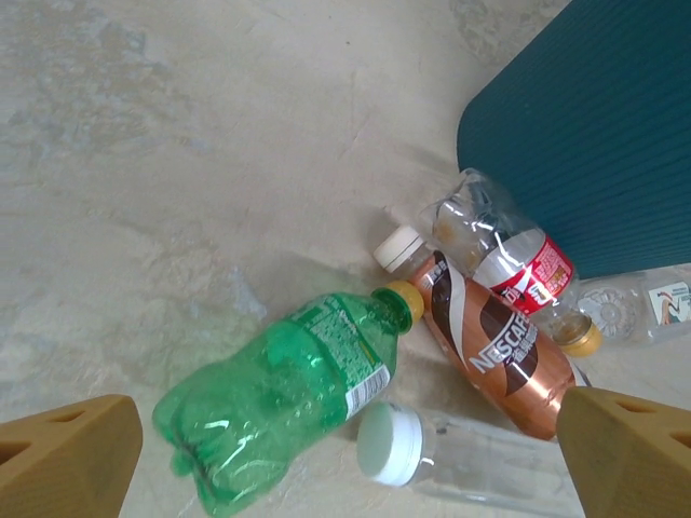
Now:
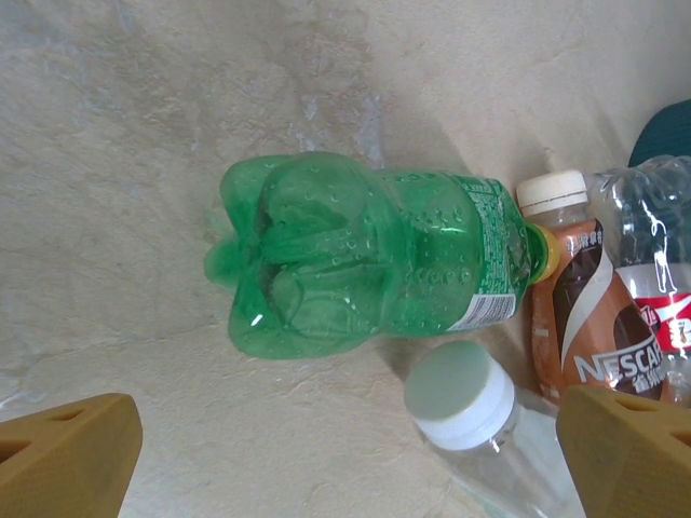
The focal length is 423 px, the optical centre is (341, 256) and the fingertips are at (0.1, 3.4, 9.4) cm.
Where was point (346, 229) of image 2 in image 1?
[230, 426]
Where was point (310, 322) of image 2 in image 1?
[244, 485]
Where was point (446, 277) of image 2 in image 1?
[318, 398]
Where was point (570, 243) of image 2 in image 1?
[427, 278]
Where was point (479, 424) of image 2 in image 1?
[405, 459]
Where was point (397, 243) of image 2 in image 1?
[268, 408]
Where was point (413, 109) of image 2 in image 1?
[266, 256]
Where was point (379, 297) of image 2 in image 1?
[275, 445]
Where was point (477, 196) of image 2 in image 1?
[318, 326]
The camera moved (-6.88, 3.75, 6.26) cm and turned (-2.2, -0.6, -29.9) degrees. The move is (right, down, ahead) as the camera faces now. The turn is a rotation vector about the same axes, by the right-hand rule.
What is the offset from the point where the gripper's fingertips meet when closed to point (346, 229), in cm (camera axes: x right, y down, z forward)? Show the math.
Match in image 1: (230, 426)
Lens distortion: small
Without the rotation = (230, 426) rotated by (2.2, 0.6, 29.9) degrees = (171, 332)
Shift in x = 171 - 346 = -175 px
Pixels from centre = 171 - 341 = -170 px
Depth = (focal length × move right - pixels from centre × move ahead) / shift = (423 × (-6.88) - (-170) × 6.26) / (-175) = (-2910.24 - (-1064.2)) / (-175) = -1846.04 / (-175) = 10.5 cm
Right of the camera = (x - centre x) × depth / focal length = (346 - 341) × 10.5 / 423 = 0.1 cm
Down from the camera = (y - centre y) × depth / focal length = (229 - 256) × 10.5 / 423 = -0.7 cm
Offset = (right, down, depth) - fingertips = (0.1, -0.7, 10.5) - (0.1, 3.4, 9.4) = (0.0, -4.1, 1.1) cm
Between the fingers? no
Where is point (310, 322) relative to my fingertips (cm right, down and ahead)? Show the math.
Match in image 1: (244, 485)
Lens distortion: small
Without the rotation = (244, 485) rotated by (2.2, 0.6, 29.9) degrees = (155, 389)
Shift in x = 155 - 310 = -155 px
Pixels from centre = 155 - 341 = -186 px
Depth = (focal length × move right - pixels from centre × move ahead) / shift = (423 × (-6.88) - (-186) × 6.26) / (-155) = (-2910.24 - (-1164.36)) / (-155) = -1745.88 / (-155) = 11.3 cm
Right of the camera = (x - centre x) × depth / focal length = (310 - 341) × 11.3 / 423 = -0.8 cm
Down from the camera = (y - centre y) × depth / focal length = (322 - 256) × 11.3 / 423 = 1.8 cm
Offset = (right, down, depth) - fingertips = (-0.8, 1.8, 11.3) - (0.1, 3.4, 9.4) = (-0.9, -1.6, 1.9) cm
Between the fingers? no
